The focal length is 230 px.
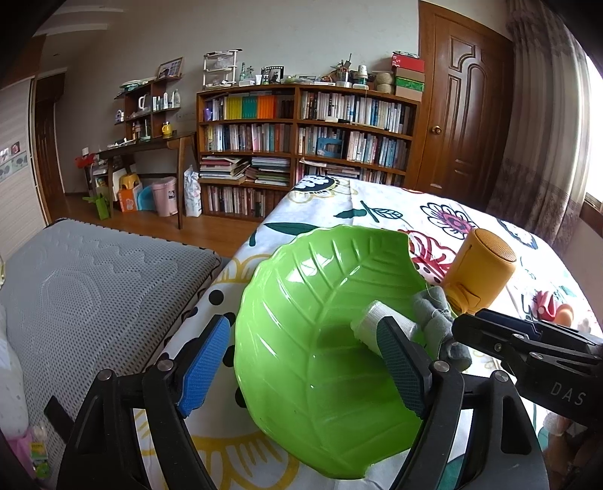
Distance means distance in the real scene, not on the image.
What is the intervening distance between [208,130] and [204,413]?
194.5 cm

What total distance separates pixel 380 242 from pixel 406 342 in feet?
0.61

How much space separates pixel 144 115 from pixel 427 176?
256.3 centimetres

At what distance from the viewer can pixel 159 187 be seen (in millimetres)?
1728

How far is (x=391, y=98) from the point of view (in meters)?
1.16

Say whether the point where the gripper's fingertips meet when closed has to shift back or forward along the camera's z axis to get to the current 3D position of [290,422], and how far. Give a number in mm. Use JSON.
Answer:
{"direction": "back", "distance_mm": 18}

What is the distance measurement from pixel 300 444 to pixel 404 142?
167.2 centimetres

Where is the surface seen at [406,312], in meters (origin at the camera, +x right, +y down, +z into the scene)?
(0.101, 0.055, 0.204)

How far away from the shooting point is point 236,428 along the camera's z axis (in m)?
0.12

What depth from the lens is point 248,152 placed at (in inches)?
62.43

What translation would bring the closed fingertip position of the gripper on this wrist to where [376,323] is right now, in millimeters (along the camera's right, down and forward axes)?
(55, 16, 30)

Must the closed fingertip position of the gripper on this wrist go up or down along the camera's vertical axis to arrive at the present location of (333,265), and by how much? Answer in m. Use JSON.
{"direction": "up", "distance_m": 0.024}

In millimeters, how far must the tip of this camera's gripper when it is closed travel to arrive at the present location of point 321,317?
80

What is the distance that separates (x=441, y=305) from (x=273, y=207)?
1.73 meters

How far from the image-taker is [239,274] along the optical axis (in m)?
0.25

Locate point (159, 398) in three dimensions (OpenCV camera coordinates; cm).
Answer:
(-4.6, 4.6, 5.3)

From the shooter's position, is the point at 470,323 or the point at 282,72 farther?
the point at 282,72

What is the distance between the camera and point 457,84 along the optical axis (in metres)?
1.08

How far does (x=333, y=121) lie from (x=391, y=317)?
157.0cm

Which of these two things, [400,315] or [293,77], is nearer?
[400,315]

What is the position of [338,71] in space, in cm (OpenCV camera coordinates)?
(25.0, -126.8, 121.2)

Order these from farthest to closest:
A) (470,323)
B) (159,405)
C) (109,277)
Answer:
(109,277)
(470,323)
(159,405)

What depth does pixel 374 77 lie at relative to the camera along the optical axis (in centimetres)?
120.5

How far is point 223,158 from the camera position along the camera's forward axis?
63.77 inches

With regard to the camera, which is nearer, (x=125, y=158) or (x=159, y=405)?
(x=159, y=405)

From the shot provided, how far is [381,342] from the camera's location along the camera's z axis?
0.11 metres

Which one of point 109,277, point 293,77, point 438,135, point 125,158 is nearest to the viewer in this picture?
point 109,277
